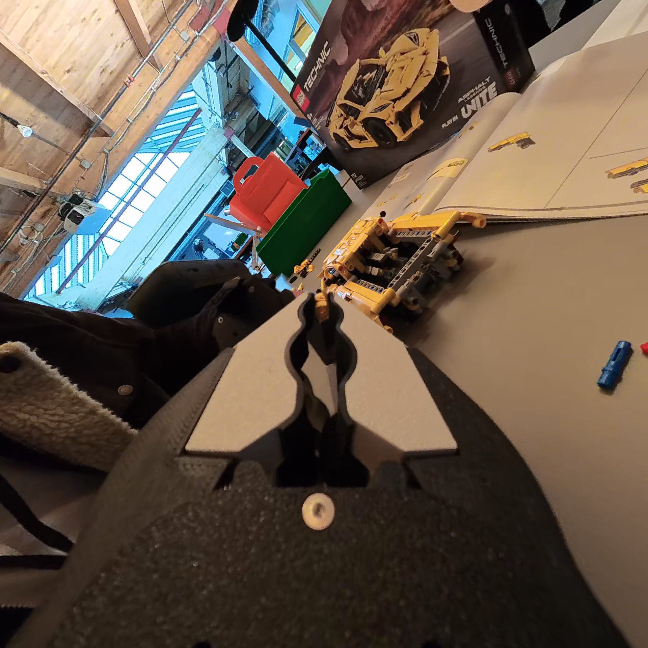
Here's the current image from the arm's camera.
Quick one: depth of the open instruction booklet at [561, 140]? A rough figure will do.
0.23 metres
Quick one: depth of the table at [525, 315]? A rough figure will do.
0.17 metres
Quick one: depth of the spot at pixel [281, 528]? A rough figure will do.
0.05 metres
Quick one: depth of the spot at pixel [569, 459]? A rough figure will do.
0.12 metres
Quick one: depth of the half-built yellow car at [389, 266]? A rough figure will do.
0.28 metres
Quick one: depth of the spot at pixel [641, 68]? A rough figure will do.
0.21 metres
